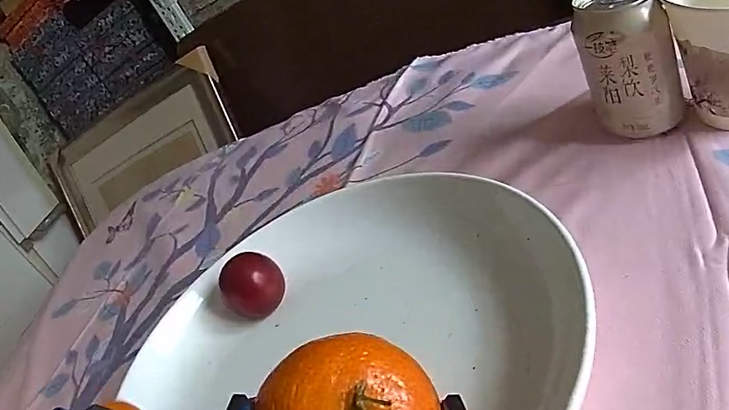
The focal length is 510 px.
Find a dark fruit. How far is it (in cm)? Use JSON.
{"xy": [250, 282], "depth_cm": 29.2}
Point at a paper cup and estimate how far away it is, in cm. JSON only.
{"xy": [714, 12], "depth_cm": 18.3}
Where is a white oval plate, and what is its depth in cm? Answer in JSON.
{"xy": [455, 267], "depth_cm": 26.2}
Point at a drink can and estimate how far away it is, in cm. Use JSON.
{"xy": [619, 23], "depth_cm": 22.8}
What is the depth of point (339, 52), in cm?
105.1
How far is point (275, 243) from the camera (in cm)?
32.7
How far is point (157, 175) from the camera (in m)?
1.266
